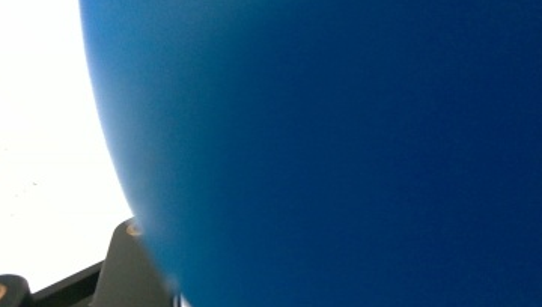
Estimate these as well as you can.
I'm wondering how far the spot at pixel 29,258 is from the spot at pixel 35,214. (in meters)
0.025
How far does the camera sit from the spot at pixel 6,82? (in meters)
0.243
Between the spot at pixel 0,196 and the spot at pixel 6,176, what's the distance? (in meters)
0.013
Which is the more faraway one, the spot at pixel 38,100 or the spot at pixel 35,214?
spot at pixel 38,100
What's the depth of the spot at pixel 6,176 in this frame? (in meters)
0.192
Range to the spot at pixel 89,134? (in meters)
0.213
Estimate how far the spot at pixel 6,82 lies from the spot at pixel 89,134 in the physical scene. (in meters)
0.092
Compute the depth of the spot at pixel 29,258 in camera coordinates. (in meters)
0.163
